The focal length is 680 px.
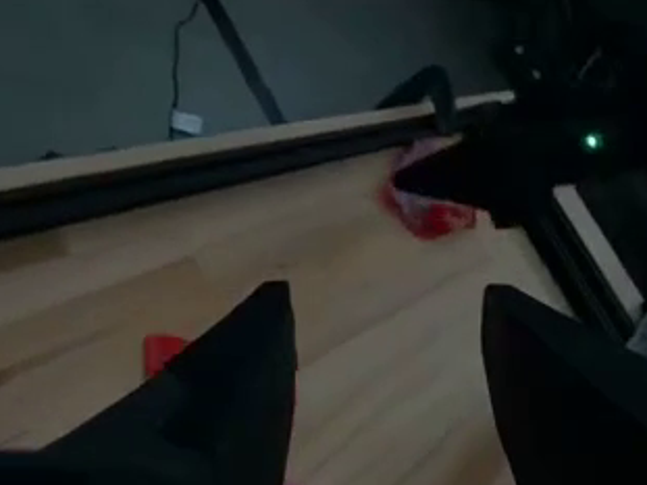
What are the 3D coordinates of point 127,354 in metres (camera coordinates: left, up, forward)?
(0.104, -0.059, 0.363)

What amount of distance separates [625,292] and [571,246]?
0.411ft

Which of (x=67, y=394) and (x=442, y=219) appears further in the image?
(x=442, y=219)

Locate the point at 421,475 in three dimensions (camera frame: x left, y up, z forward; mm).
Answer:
(-66, -156, 461)

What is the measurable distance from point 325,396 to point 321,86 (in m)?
1.82

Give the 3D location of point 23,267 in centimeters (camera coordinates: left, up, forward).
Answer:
(15.3, -1.3, 34.6)

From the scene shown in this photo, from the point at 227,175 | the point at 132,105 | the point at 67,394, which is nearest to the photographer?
the point at 67,394

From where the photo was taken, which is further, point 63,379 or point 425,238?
point 425,238

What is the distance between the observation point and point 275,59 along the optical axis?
2.06m

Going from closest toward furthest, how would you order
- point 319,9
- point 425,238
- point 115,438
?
1. point 115,438
2. point 425,238
3. point 319,9

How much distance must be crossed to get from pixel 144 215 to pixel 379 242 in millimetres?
208

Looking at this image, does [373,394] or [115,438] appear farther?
[373,394]

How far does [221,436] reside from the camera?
63mm

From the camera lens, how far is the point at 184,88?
5.704 feet

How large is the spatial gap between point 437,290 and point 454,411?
4.07 inches

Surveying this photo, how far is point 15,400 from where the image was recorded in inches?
12.44

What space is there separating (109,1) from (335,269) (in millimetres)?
1478

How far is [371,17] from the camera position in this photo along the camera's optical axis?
259.2cm

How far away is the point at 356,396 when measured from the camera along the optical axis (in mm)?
455

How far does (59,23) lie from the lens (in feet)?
5.13

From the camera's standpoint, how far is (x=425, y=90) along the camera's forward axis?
0.69m

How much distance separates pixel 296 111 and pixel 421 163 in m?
1.58

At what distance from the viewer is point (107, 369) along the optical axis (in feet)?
1.15
